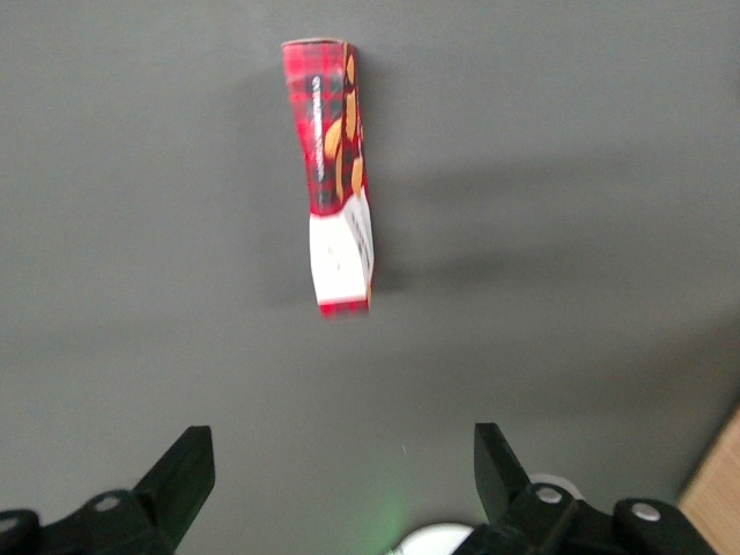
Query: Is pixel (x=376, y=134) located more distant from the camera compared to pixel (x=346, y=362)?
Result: no
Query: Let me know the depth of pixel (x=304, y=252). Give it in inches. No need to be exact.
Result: Seen from the camera, pixel (x=304, y=252) lies at a depth of 18 inches.
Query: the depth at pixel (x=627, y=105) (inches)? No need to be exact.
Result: The distance from the camera to pixel (x=627, y=105) is 16 inches.
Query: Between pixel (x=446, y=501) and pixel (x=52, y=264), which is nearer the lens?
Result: When pixel (x=52, y=264) and pixel (x=446, y=501) are compared by distance to the camera, the closer is pixel (x=52, y=264).
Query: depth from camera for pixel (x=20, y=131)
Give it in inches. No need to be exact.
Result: Pixel (x=20, y=131) has a depth from the camera of 16 inches.
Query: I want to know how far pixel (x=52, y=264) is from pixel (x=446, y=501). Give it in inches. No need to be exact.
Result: Between pixel (x=52, y=264) and pixel (x=446, y=501), the distance is 22 inches.
